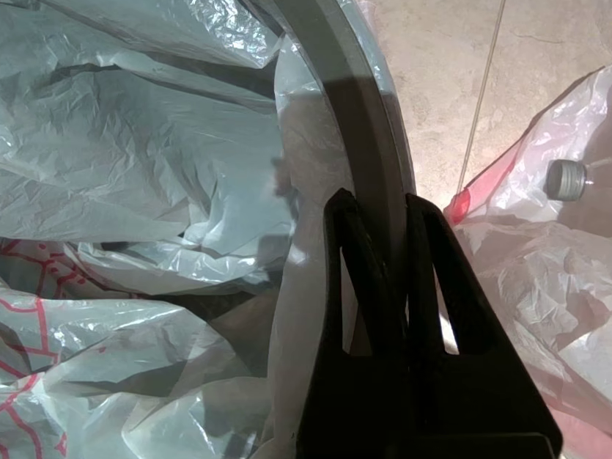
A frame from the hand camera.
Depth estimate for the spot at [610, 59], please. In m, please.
0.33m

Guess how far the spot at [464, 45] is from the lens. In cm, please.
35cm

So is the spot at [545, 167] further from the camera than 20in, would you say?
no

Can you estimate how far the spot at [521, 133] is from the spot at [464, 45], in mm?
81mm

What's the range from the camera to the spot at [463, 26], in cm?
35cm

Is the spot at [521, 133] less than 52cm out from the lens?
yes

